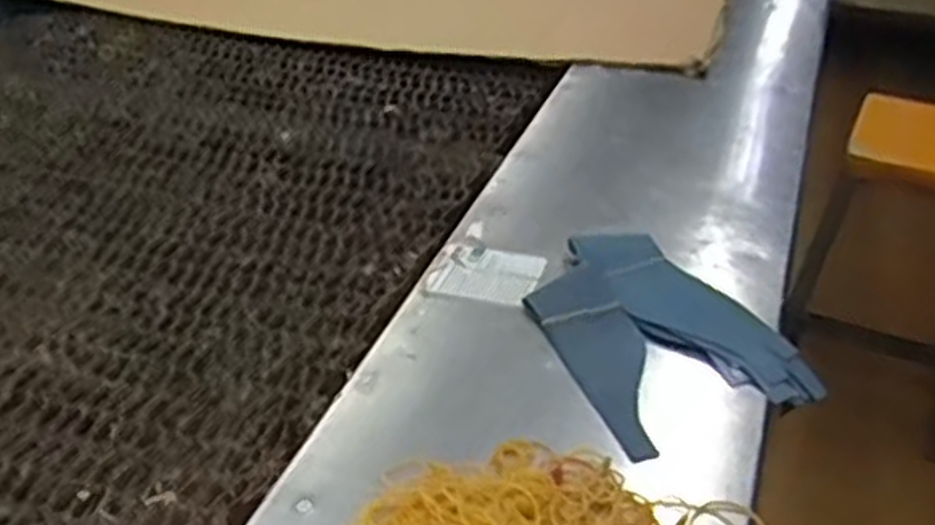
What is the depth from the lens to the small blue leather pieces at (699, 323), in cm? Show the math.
Opposite edges: (524, 298), (825, 392)
Real size parallel to the image plane ≈ 21.9 cm
Size in pixels = sqrt((825 - 524)^2 + (392 - 298)^2) = 315 px
Focal length ≈ 960 px
Distance from the camera = focal length * real size / size in pixels = 960 * 21.9 / 315 = 66.7 cm
